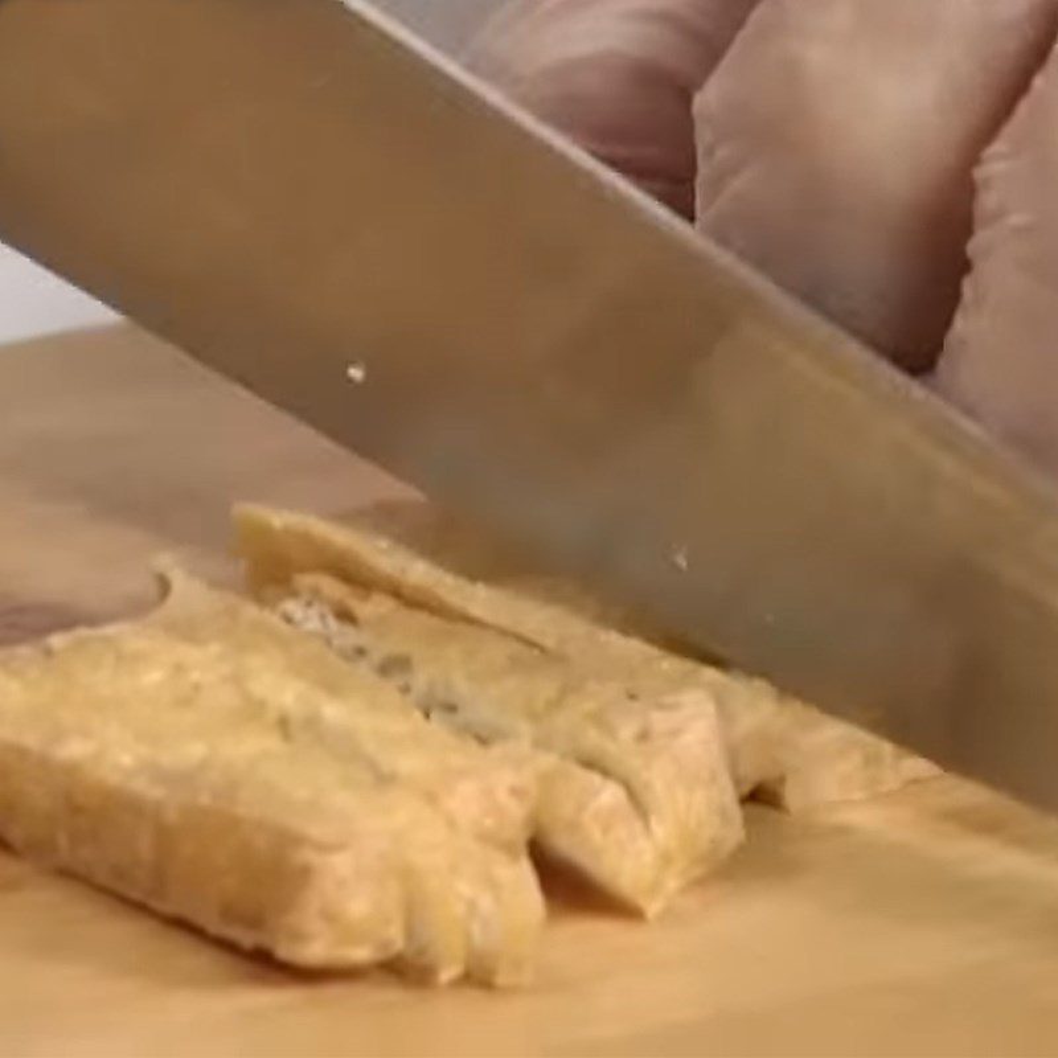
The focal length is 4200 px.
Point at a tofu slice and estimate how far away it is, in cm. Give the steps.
Pixel: (749, 706)
Edge pixels: (246, 505), (929, 775)
Apparent size = sqrt((929 - 246)^2 + (775 - 505)^2) = 734 px
Actual size: about 5.7 cm
Depth = focal length * actual size / apparent size = 4200 * 5.7 / 734 = 32.6 cm
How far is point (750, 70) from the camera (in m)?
0.381
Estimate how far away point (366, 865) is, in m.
0.288
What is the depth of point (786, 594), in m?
0.286
